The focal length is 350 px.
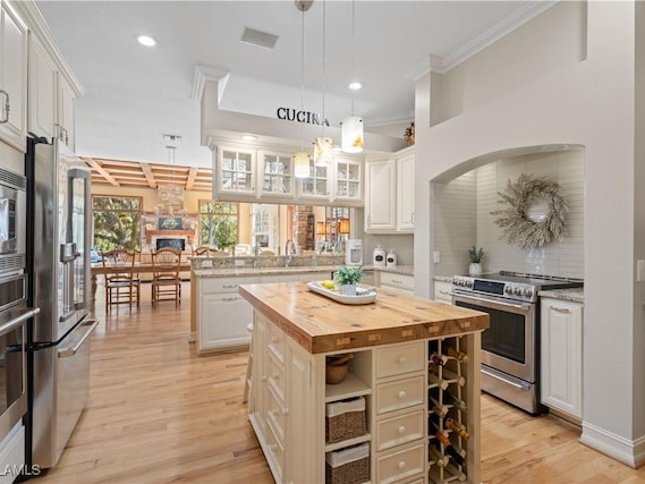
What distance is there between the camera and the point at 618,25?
81.4 inches

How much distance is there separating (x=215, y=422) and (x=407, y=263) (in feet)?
10.3

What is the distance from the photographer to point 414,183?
4.05 metres

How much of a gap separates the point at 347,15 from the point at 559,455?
3.30 meters

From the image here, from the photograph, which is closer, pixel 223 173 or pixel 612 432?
pixel 612 432

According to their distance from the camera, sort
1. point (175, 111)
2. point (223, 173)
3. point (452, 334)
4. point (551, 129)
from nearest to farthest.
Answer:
1. point (452, 334)
2. point (551, 129)
3. point (223, 173)
4. point (175, 111)

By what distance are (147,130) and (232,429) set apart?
5122 mm

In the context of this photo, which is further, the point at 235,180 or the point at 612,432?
the point at 235,180

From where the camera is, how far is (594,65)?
2189 millimetres

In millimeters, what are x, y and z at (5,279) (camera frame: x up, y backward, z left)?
(-171, -1637, 1453)

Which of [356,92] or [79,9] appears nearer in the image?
[79,9]

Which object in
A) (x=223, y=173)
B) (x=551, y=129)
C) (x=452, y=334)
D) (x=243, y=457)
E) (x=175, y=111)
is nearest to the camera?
(x=452, y=334)

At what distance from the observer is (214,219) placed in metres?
11.5

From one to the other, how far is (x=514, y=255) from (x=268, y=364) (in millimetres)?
2630

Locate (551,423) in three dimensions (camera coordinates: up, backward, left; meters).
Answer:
(-1.26, -2.44, -1.59)

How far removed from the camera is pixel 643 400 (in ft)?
6.68

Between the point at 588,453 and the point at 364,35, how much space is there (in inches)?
133

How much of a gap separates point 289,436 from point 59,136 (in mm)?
2319

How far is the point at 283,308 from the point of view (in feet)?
5.97

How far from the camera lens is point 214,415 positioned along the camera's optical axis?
2.52 metres

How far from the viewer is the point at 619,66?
2.06m

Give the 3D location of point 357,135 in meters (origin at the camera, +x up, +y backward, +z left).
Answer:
(0.65, -2.17, -0.22)

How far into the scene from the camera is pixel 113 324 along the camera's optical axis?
5084mm
